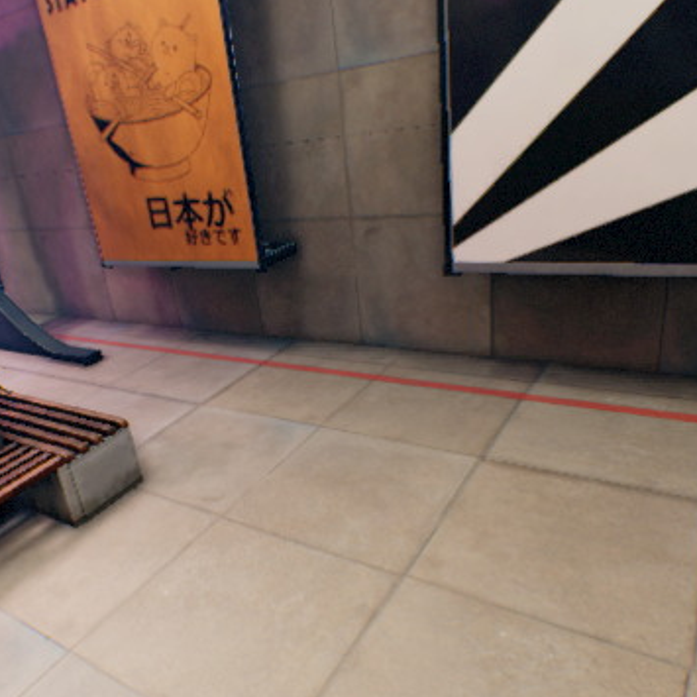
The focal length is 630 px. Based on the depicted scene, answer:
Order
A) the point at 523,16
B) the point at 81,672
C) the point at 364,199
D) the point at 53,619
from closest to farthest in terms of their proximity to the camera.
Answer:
1. the point at 81,672
2. the point at 53,619
3. the point at 523,16
4. the point at 364,199

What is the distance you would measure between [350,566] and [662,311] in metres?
3.82

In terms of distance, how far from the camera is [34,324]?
865 cm

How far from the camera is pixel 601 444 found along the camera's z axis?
529 centimetres

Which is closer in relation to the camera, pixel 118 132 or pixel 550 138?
pixel 550 138

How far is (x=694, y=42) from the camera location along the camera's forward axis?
15.2ft

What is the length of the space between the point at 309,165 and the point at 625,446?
428 centimetres

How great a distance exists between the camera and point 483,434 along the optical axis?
556 centimetres

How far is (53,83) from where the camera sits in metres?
8.55

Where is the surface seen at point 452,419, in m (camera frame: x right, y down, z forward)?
(0.88, 0.65, 5.86)

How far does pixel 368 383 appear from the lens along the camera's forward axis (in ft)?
22.0

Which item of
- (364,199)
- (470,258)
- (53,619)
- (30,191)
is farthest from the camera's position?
(30,191)

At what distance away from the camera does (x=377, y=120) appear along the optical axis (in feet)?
21.9

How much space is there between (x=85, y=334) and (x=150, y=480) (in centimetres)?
493

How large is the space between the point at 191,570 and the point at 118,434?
142cm

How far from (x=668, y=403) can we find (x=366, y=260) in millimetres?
3250

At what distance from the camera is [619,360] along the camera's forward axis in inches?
255

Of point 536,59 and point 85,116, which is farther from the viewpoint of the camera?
point 85,116

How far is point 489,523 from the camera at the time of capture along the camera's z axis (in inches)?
175

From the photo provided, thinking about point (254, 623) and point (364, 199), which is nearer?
point (254, 623)

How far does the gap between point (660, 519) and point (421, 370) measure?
2.95 metres

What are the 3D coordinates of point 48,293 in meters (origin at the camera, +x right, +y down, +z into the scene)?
(-5.33, -0.97, 10.45)

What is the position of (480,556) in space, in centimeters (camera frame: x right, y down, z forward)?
(80, 134, 414)
